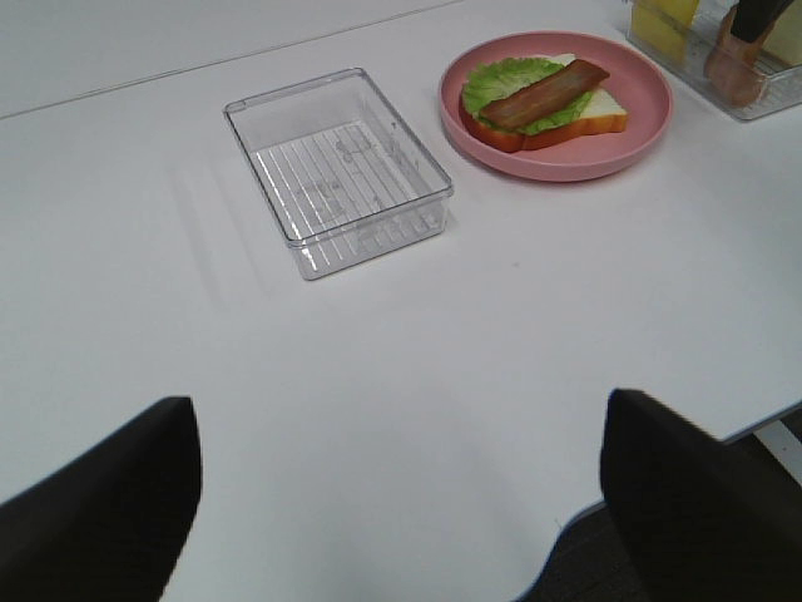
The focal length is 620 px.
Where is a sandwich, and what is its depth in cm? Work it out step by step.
Pixel: (533, 103)
Edges: (460, 117), (601, 86)
Size in pixels = √((601 − 460)² + (117 − 86)²) = 144 px
True size ≈ 13.4 cm
Depth = focal length × true size / size in pixels = 620 × 13.4 / 144 = 57.7 cm
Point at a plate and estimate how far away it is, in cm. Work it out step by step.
Pixel: (639, 87)
Edges: (440, 106), (672, 106)
Size in pixels = 672 − 440 = 232 px
True size ≈ 20.4 cm
Depth = focal length × true size / size in pixels = 620 × 20.4 / 232 = 54.5 cm
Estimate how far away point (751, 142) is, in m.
0.559
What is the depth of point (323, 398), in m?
0.405
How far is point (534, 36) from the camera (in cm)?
63.4
